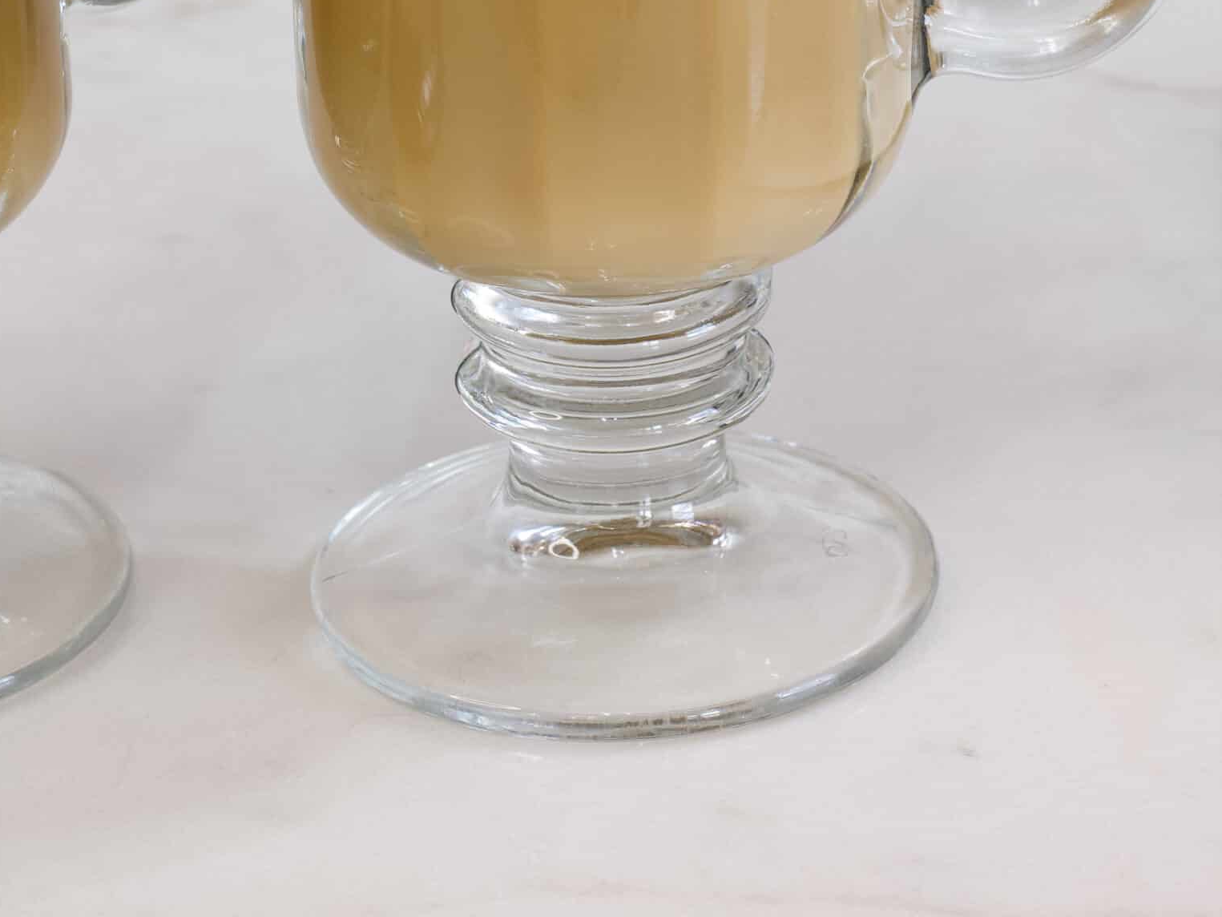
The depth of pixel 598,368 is 46.0 cm.
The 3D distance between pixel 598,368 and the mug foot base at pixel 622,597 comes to 2.6 cm.
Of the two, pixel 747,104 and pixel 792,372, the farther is pixel 792,372.
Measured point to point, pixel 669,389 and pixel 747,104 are 4.3 cm apart.
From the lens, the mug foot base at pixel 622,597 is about 46.5 cm away.
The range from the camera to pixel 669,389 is 46.2 cm.
